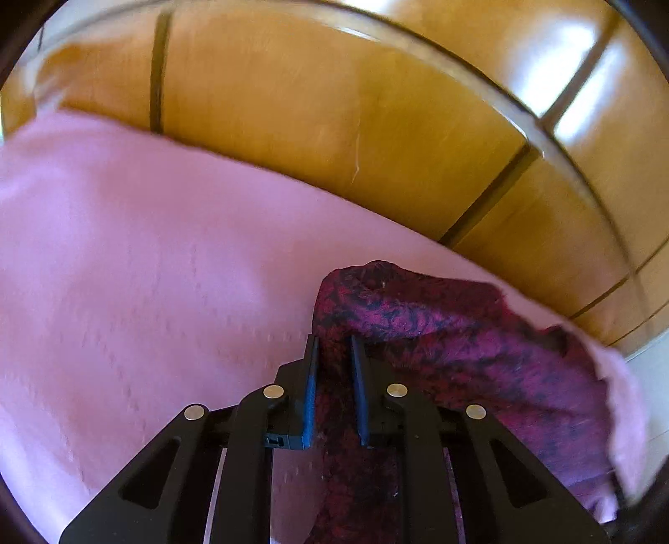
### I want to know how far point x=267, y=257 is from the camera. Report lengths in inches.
6.0 in, roughly.

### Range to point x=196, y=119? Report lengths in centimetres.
The camera is 21.6 cm from point x=196, y=119.

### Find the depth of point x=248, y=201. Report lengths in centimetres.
About 17.6 cm.

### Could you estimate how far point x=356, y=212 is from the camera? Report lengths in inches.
It's roughly 9.0 in from the lens.

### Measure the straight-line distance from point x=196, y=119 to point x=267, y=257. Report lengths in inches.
About 8.2 in apart.

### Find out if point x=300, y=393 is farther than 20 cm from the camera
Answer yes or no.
no

